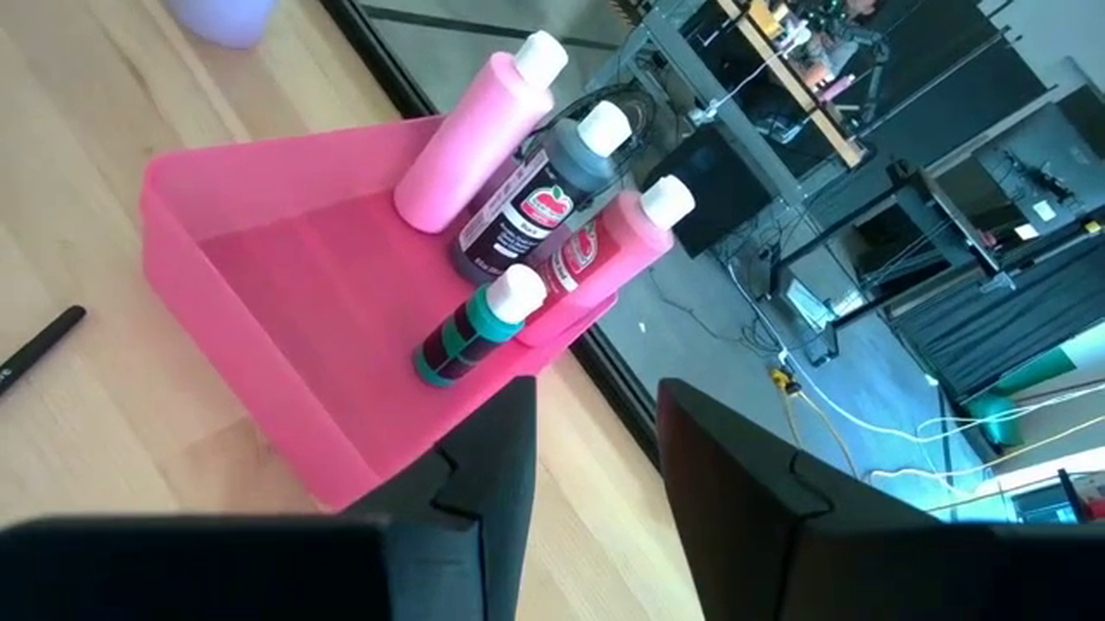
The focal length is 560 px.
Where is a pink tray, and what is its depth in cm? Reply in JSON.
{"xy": [304, 285], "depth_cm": 33.7}
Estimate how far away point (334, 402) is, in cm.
31.0
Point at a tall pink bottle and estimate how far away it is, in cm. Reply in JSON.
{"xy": [505, 104], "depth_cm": 34.7}
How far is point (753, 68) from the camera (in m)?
2.654
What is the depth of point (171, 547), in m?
0.034
